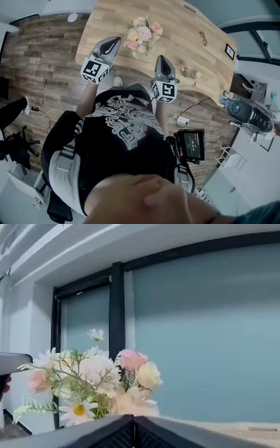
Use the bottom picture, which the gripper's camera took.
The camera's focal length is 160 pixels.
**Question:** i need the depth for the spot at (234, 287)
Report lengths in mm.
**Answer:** ~959 millimeters

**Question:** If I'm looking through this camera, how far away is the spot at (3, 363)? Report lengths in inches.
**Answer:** ~6.1 inches

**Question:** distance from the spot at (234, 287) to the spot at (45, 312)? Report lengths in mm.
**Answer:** ~1859 millimeters

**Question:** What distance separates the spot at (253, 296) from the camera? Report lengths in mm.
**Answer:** ~898 millimeters

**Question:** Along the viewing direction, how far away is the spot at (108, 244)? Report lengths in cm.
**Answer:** ~104.2 centimeters

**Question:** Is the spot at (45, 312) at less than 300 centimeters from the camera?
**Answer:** yes

